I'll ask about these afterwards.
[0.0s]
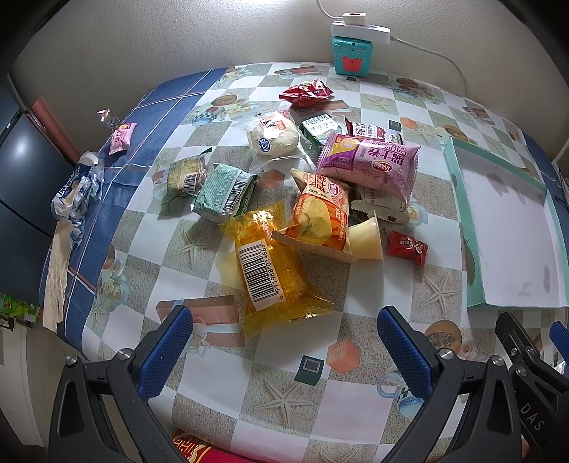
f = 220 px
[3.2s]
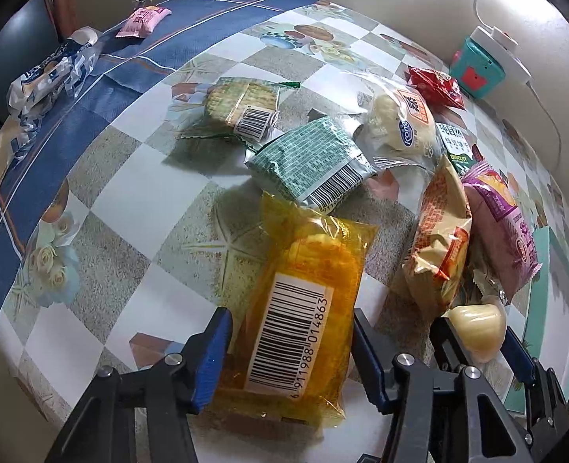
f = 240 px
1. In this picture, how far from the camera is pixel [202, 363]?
~2.8 inches
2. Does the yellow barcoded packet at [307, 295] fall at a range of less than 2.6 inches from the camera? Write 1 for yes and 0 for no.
0
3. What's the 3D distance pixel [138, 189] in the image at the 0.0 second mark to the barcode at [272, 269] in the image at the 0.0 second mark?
~10.3 inches
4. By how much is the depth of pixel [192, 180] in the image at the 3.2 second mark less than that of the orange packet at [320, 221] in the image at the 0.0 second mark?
0.9 inches
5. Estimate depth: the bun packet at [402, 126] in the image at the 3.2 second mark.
~5.3 inches
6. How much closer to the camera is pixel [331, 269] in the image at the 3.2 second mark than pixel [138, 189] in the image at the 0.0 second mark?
7.0 inches
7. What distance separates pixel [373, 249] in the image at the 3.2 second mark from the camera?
~5.7 inches
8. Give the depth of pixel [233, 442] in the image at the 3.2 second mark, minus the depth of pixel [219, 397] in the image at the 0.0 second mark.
-2.6 inches
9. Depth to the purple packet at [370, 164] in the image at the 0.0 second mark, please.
~6.9 inches
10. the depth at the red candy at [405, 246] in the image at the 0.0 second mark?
~7.3 inches
